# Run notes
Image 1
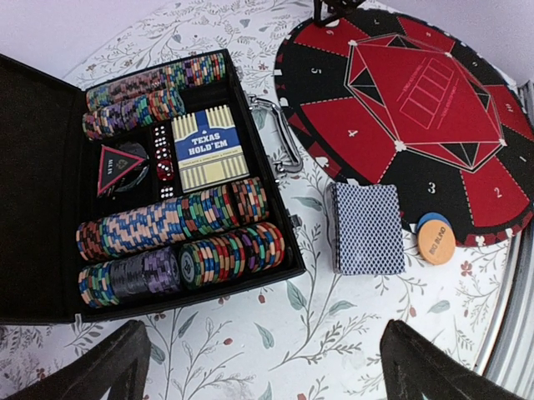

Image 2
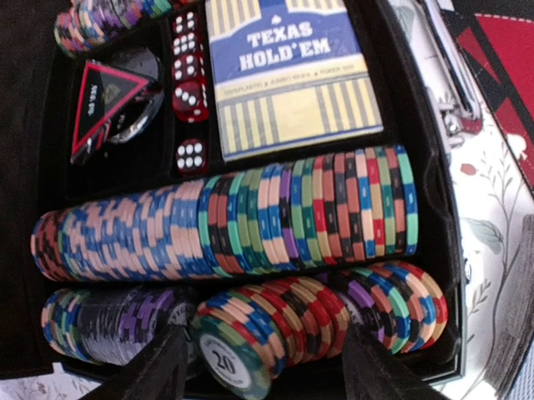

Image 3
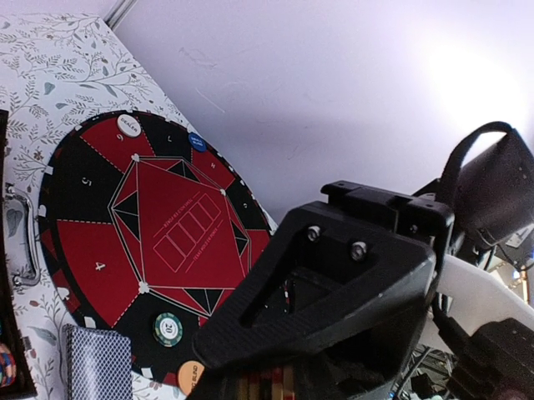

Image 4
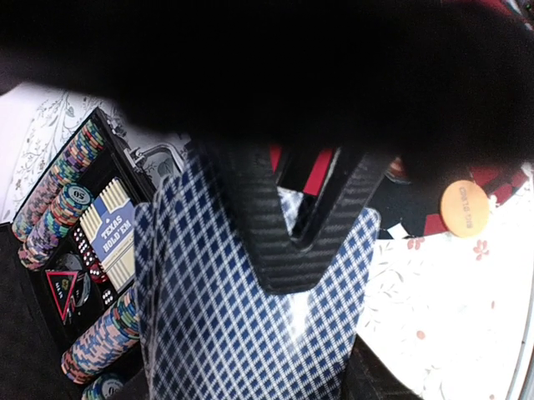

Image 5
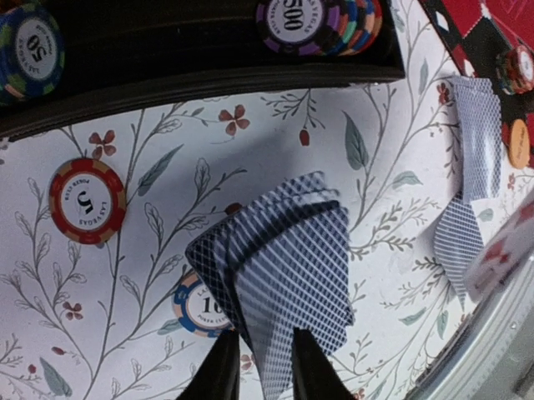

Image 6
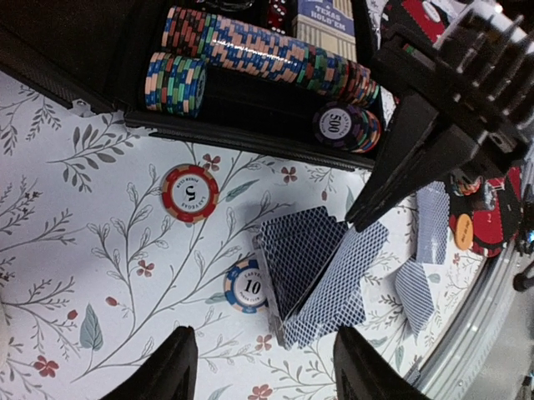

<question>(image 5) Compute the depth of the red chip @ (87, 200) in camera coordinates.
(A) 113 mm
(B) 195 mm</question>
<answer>A</answer>
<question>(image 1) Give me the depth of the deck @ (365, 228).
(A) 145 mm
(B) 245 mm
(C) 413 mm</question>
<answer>B</answer>
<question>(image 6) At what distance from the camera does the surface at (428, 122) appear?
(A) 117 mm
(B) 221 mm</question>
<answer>A</answer>
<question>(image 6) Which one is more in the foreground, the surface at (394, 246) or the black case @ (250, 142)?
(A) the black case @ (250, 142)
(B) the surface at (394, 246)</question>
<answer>A</answer>
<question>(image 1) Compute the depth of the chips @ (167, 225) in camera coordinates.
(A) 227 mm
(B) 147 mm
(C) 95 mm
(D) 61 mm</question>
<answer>A</answer>
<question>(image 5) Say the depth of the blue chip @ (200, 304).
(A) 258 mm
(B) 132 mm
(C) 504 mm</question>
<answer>B</answer>
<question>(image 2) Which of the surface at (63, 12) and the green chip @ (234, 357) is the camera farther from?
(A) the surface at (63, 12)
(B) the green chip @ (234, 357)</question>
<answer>A</answer>
